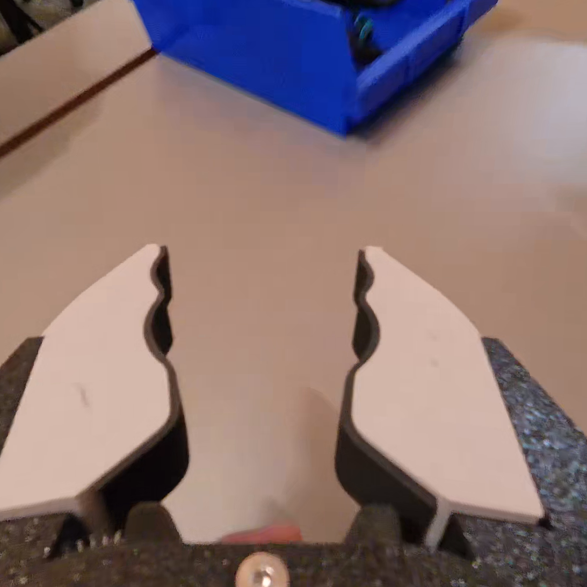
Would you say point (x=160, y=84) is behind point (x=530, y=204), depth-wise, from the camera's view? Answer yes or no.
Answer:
Yes
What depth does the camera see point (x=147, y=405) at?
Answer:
About 0.073 m from the camera.
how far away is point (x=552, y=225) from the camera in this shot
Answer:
That's 0.295 m.
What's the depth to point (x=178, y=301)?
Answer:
Maybe 0.284 m.
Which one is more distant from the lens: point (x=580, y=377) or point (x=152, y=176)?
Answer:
I'd go with point (x=152, y=176).
